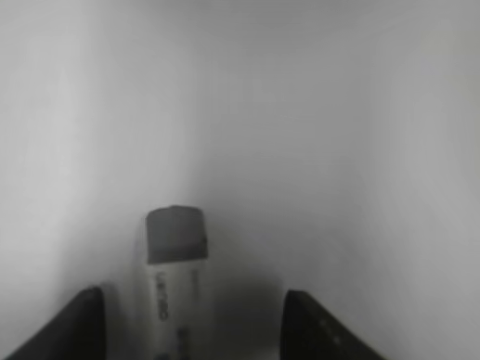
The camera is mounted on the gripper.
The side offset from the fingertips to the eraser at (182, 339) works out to 0.003m left.
